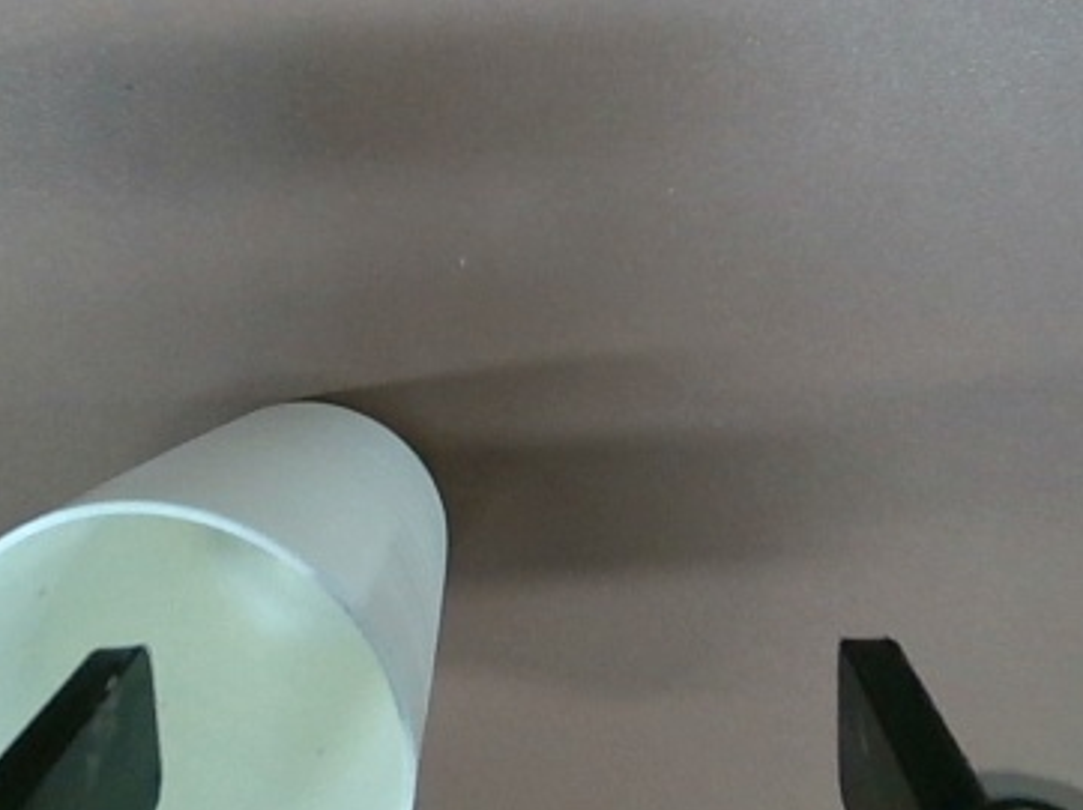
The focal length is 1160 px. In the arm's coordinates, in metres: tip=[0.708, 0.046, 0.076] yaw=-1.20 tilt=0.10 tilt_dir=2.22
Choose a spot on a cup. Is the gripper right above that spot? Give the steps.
Cup: pixel (297, 691)
Where the gripper would land: (553, 472)
Error right in the picture ≈ -0.050 m
Error up in the picture ≈ -0.037 m
Picture right, in the arm's axes = (cos(yaw), sin(yaw)) = (cos(-1.20), sin(-1.20)) = (0.362, -0.932)
Picture up, in the arm's axes = (-sin(yaw), cos(yaw)) = (0.932, 0.362)
Move = error right * picture right + error up * picture up = -0.050 * (0.362, -0.932) + (-0.037) * (0.932, 0.362) = (-0.053, 0.033) m
Goal = tip + move = (0.708, 0.046) + (-0.053, 0.033) = (0.655, 0.079) m
Length of the move = sqrt((-0.053)^2 + 0.033^2) = 0.062 m
Lined up (within 0.02 m)? 0.062 >= 0.02, so no
